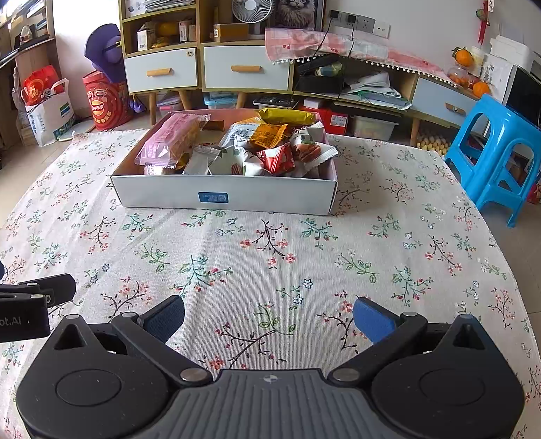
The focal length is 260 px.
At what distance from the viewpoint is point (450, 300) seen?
0.676 ft

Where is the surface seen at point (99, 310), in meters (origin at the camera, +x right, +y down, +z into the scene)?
(-0.156, 0.080, 0.188)

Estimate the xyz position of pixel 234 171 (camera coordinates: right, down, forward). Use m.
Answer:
(-0.038, -0.051, 0.273)

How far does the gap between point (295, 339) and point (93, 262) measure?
214 mm

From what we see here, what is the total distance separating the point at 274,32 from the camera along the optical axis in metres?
0.879

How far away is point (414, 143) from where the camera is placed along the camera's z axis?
3.701ft

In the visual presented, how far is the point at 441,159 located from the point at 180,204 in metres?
0.458

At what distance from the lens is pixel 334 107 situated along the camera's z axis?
1040 millimetres

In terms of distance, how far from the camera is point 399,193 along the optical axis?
0.327 metres

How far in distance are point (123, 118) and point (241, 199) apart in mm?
1337

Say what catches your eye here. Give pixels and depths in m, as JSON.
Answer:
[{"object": "cardboard box", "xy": [225, 196], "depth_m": 0.265}, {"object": "tabletop", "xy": [392, 234], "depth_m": 0.269}]

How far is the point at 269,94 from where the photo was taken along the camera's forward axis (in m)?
1.068

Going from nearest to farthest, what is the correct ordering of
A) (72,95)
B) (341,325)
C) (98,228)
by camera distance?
(341,325), (98,228), (72,95)

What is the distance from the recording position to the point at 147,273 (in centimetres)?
22.1

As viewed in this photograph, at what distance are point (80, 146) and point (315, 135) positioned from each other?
45.2cm

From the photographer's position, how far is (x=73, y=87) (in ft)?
3.815

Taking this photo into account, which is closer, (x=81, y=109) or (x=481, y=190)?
(x=481, y=190)

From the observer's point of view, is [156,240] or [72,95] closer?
[156,240]
